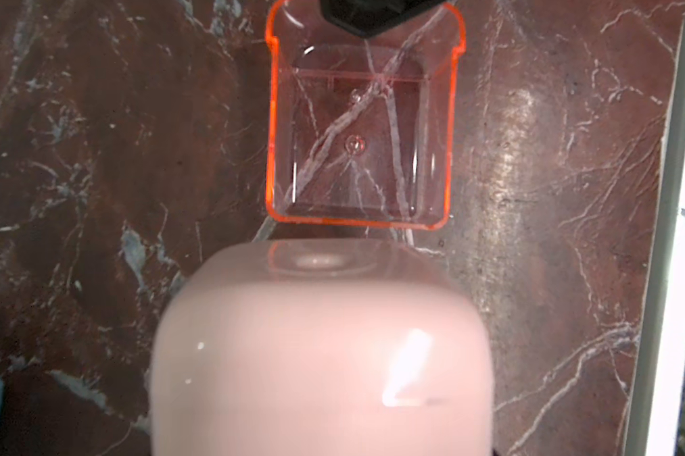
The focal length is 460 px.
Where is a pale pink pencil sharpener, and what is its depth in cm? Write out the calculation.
Pixel: (324, 373)
Endpoints: (151, 418), (491, 418)
Apparent size = 491 - 151 = 340 px
True size ≈ 5.0 cm
Depth = focal length * true size / apparent size = 460 * 5.0 / 340 = 6.8 cm
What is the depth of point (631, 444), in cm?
15.1
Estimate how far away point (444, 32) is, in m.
0.149
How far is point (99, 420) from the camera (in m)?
0.152
